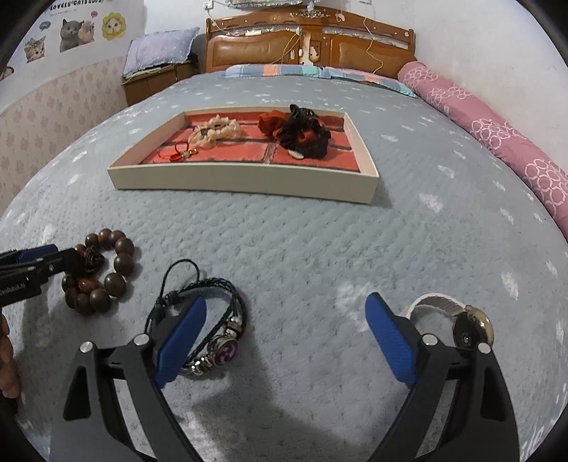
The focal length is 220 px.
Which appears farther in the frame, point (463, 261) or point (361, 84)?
point (361, 84)

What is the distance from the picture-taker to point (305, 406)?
0.312 ft

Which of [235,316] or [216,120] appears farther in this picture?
[216,120]

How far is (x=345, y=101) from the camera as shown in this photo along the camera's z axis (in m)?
0.619

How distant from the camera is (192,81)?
106.1 centimetres

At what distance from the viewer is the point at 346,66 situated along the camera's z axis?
130.1cm

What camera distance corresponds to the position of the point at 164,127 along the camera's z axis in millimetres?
324

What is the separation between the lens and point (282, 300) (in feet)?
0.476

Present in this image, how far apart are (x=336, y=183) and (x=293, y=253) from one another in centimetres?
8.2

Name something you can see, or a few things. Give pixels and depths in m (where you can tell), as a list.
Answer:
- white band (457, 319)
- purple charm (225, 353): 0.109 m
- red charm (180, 149): 0.304 m
- wooden headboard (308, 47): 1.251 m
- cream scrunchie (220, 130)
- pink bolster (496, 135)

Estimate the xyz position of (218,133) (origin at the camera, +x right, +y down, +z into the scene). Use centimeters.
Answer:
(-9.6, -14.7, 28.7)

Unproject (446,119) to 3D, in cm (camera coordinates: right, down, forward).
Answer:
(79.9, -56.2, 74.5)

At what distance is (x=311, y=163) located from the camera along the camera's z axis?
10.52 inches

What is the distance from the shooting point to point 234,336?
0.116 metres

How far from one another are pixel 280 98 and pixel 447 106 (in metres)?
0.915

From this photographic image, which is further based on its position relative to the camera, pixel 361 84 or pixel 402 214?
pixel 361 84

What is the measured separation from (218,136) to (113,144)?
319 millimetres

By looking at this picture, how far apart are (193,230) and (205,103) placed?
1.865ft
